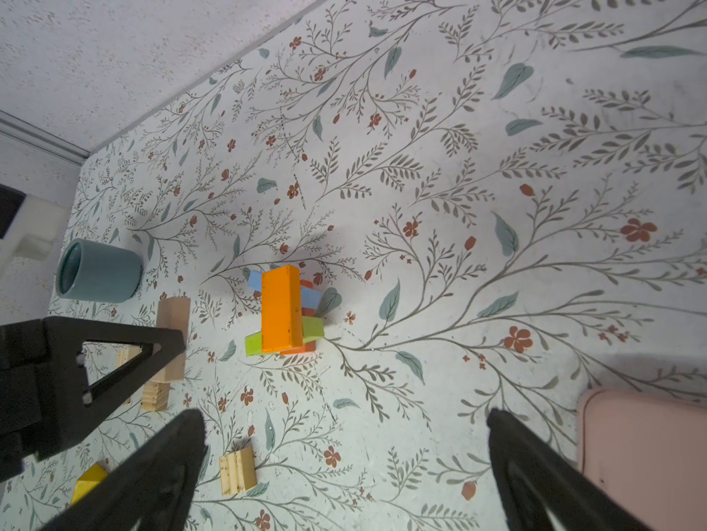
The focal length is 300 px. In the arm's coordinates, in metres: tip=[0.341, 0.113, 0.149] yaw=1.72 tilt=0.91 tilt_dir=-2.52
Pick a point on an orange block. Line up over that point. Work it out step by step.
Orange block: at (286, 313)
Where the gripper would land: (444, 389)
Error right in the image ~ -0.093 m
Error up in the image ~ 0.050 m
Image right, in the arm's axes = (cos(yaw), sin(yaw)) = (cos(1.72), sin(1.72)) = (-0.149, 0.989)
Image up, in the arm's axes = (-sin(yaw), cos(yaw)) = (-0.989, -0.149)
Move = error right * image right + error up * image up = -0.093 * (-0.149, 0.989) + 0.050 * (-0.989, -0.149) = (-0.036, -0.099) m
Target = tip + move = (0.341, 0.113) + (-0.036, -0.099) = (0.305, 0.014) m
Length of the move = sqrt((-0.036)**2 + (-0.099)**2) = 0.105 m
Lined up already (within 0.02 m)? 0.105 >= 0.02, so no
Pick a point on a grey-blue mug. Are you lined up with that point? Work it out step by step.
Grey-blue mug: at (98, 271)
Where the gripper would land: (444, 389)
Error right in the image ~ -0.416 m
Error up in the image ~ 0.125 m
Image right, in the arm's axes = (cos(yaw), sin(yaw)) = (cos(1.72), sin(1.72)) = (-0.149, 0.989)
Image up, in the arm's axes = (-sin(yaw), cos(yaw)) = (-0.989, -0.149)
Move = error right * image right + error up * image up = -0.416 * (-0.149, 0.989) + 0.125 * (-0.989, -0.149) = (-0.062, -0.430) m
Target = tip + move = (0.341, 0.113) + (-0.062, -0.430) = (0.279, -0.317) m
Length of the move = sqrt((-0.062)**2 + (-0.430)**2) = 0.434 m
Lined up (within 0.02 m)? 0.434 >= 0.02, so no
